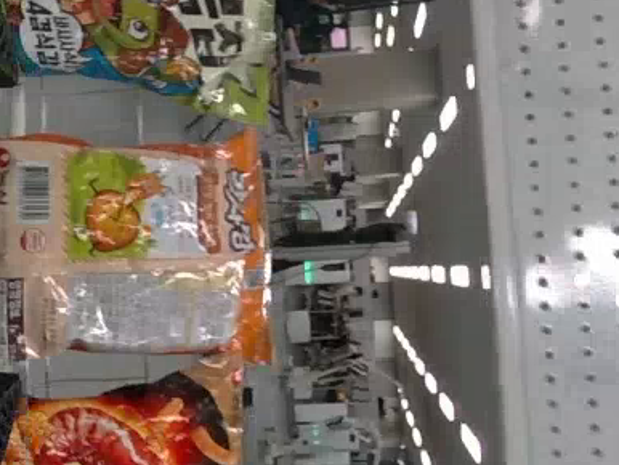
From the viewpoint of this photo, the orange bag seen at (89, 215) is 37cm away.
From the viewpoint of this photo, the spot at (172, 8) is 41cm away.
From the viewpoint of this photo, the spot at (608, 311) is 42cm away.
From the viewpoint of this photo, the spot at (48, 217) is 36cm away.
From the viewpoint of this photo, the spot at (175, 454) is 39cm away.
